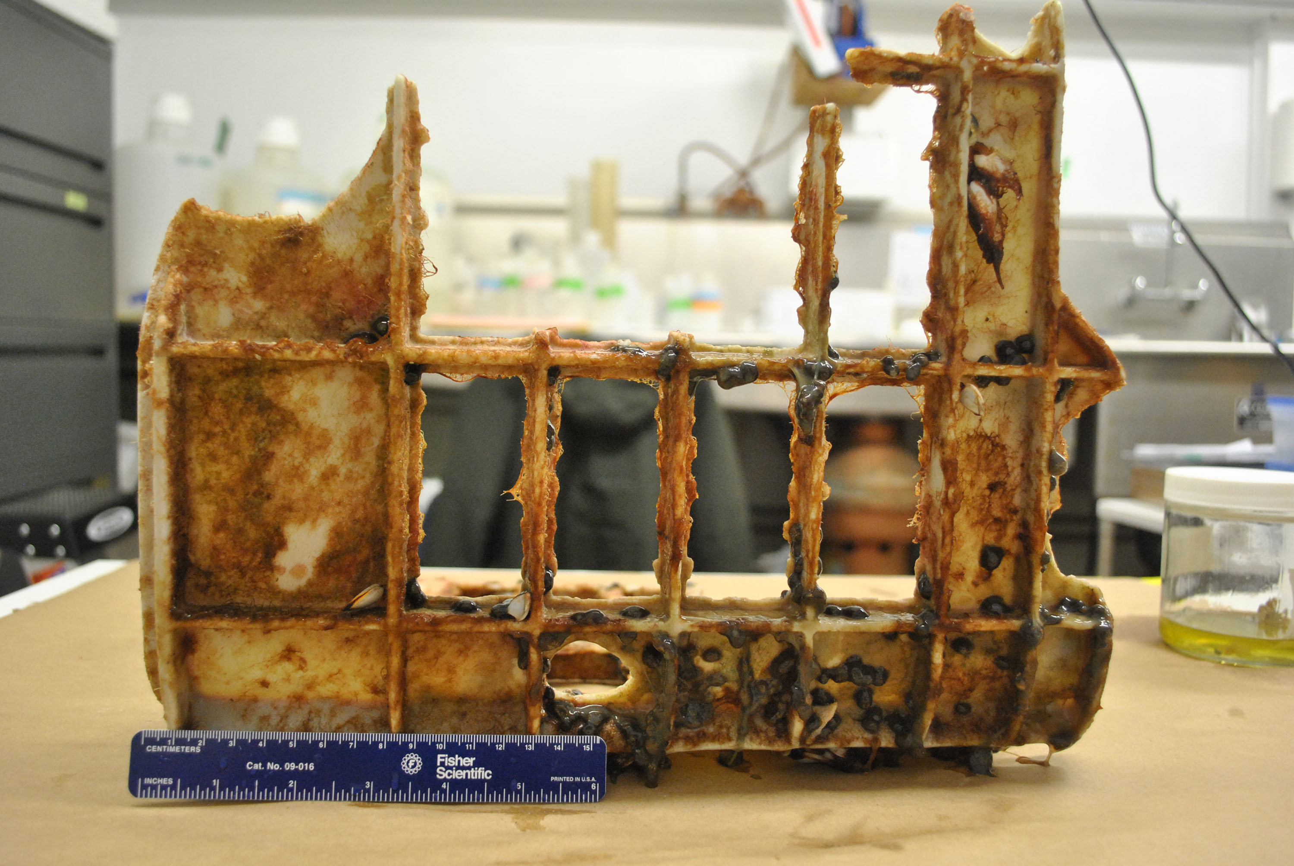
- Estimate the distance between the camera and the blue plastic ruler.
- About 309 mm.
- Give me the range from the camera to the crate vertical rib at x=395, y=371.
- About 322 mm.
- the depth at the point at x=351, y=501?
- About 334 mm.
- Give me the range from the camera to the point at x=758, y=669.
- About 338 mm.
